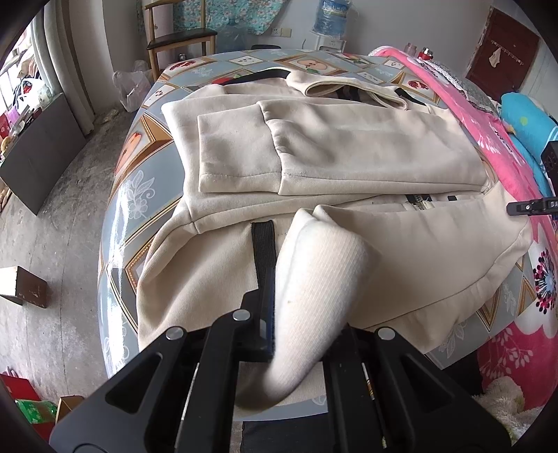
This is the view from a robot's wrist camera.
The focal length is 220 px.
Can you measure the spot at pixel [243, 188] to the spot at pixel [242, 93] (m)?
0.176
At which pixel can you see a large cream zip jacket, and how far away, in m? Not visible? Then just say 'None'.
[331, 164], 0.191 m
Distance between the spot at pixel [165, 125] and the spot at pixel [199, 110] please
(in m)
0.054
